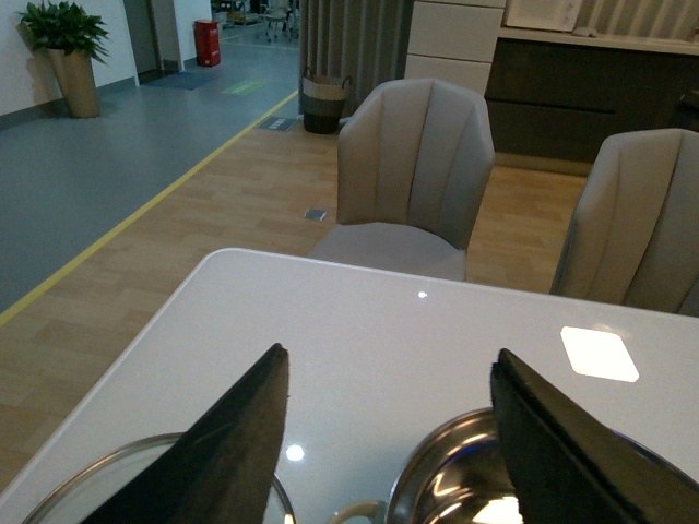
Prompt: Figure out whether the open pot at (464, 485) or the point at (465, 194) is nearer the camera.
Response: The open pot at (464, 485) is nearer the lens.

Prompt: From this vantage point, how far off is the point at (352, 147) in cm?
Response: 135.5cm from the camera.

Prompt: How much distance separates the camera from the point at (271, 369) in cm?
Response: Depth: 8.9cm.

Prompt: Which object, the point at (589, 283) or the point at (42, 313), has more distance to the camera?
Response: The point at (42, 313) is the farther one.

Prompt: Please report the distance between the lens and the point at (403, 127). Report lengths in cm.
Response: The camera is 137.6cm from the point at (403, 127).

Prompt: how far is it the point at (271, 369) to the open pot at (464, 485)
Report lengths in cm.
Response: Somewhere around 29.1cm.

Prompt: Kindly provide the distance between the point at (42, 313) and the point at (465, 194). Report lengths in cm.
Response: 168.8cm

